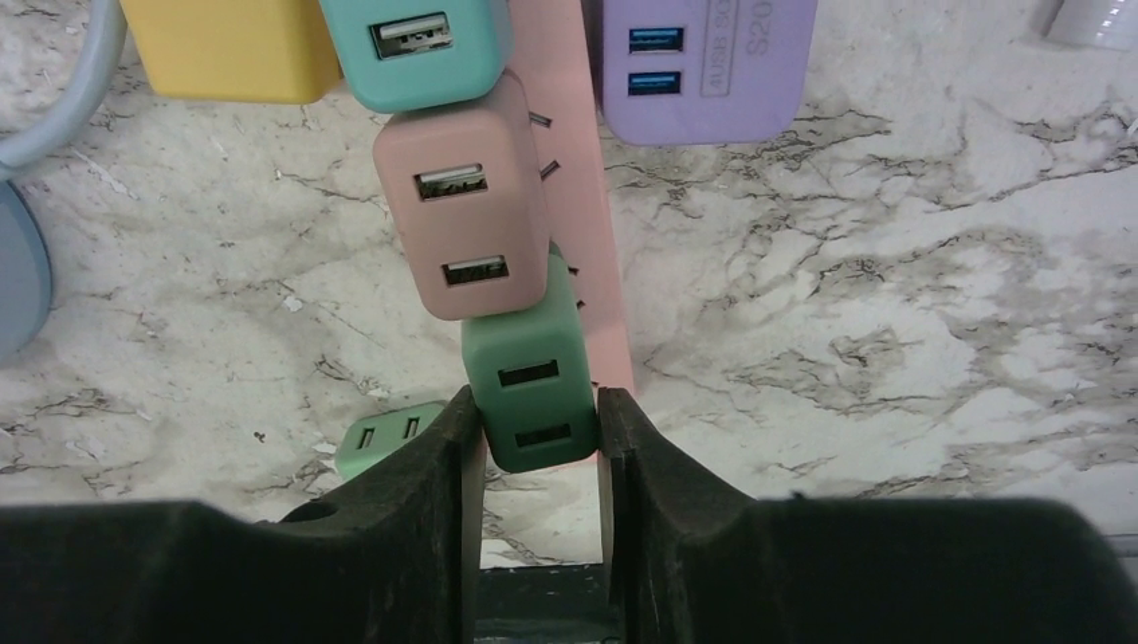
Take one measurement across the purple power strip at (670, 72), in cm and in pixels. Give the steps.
Real size ≈ 4.9 cm
Endpoints: (599, 72), (804, 72)
Apparent size = 804 − 599 = 205 px
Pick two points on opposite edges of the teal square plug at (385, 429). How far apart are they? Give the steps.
Real size ≈ 3.9 cm
Endpoints: (335, 462), (429, 402)
Apparent size = √((429 − 335)² + (462 − 402)²) = 112 px
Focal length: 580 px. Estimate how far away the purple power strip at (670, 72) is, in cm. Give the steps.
Depth = focal length × real size ÷ apparent size = 580 × 4.9 ÷ 205 = 13.9 cm
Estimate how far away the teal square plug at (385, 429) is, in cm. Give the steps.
Depth = focal length × real size ÷ apparent size = 580 × 3.9 ÷ 112 = 20.2 cm
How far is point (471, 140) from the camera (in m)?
0.099
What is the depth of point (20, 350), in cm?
20.1
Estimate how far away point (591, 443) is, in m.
0.137
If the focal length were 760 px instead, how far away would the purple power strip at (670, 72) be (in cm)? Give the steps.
Depth = focal length × real size ÷ apparent size = 760 × 4.9 ÷ 205 = 18.2 cm
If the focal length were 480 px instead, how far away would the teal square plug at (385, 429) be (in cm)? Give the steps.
Depth = focal length × real size ÷ apparent size = 480 × 3.9 ÷ 112 = 16.7 cm
